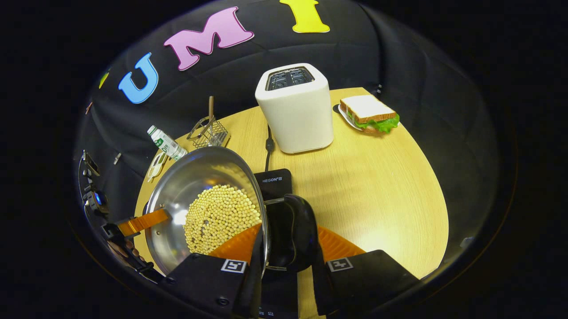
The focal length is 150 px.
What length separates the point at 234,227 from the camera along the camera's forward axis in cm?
18.3

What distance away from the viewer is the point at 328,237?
104mm

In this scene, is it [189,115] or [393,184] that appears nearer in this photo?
[393,184]

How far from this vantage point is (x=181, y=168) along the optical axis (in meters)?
0.225

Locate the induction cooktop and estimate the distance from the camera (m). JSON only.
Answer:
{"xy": [275, 183], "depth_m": 0.233}

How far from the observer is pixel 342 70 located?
0.495m

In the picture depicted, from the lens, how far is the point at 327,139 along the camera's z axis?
0.907 feet

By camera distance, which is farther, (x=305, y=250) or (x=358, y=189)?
(x=358, y=189)

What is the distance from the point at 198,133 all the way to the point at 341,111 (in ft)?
1.784

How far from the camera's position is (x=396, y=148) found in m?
0.239

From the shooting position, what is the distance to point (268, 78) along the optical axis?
0.860 ft

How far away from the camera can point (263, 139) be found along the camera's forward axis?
38.5cm

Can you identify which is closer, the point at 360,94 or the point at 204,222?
the point at 204,222

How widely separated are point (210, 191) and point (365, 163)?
30.7cm

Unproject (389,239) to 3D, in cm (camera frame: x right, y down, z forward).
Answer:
(17.4, 14.4, 15.0)

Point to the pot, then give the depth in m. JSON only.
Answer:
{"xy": [178, 208], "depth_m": 0.221}

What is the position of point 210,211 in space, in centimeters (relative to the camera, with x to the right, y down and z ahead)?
(-13.0, 9.7, 21.3)

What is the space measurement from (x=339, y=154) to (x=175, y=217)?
0.381m

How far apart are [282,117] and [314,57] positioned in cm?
50.3
